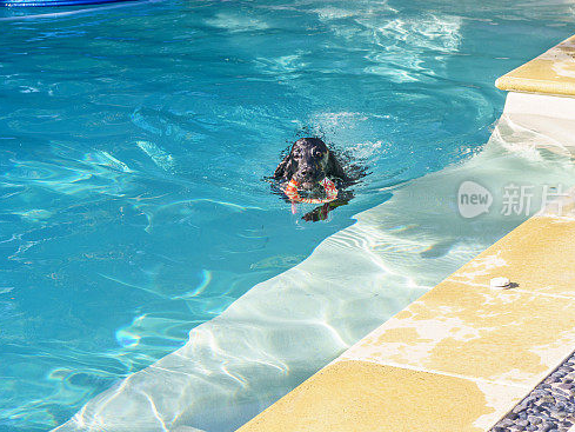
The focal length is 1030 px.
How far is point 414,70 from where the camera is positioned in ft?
23.7

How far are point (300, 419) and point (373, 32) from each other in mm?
5404

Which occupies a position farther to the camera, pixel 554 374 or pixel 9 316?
pixel 9 316

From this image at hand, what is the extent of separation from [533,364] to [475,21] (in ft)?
17.4

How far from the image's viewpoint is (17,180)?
5.82 metres

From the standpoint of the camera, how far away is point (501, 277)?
3652mm

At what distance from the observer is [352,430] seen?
2815mm

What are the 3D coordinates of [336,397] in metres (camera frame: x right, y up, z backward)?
(0.14, -0.52, -2.99)

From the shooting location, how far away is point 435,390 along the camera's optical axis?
2.97 meters

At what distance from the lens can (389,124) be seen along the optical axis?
20.9ft

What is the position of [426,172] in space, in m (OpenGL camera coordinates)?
(0.76, 0.24, -5.68)

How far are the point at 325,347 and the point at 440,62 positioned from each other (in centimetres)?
375

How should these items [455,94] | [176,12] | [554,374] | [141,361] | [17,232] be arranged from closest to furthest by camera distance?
[554,374] → [141,361] → [17,232] → [455,94] → [176,12]

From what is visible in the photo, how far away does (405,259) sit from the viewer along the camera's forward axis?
4.71 m

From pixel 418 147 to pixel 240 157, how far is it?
3.38 ft

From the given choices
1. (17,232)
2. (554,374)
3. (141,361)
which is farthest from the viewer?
(17,232)

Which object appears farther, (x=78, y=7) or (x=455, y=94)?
(x=78, y=7)

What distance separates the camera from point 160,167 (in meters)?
5.91

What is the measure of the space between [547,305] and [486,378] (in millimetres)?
524

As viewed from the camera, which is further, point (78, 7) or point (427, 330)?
point (78, 7)

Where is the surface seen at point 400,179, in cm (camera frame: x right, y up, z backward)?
(60, 20, -555)

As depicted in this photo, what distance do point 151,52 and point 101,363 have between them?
13.5 feet

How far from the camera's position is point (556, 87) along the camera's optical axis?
568 centimetres
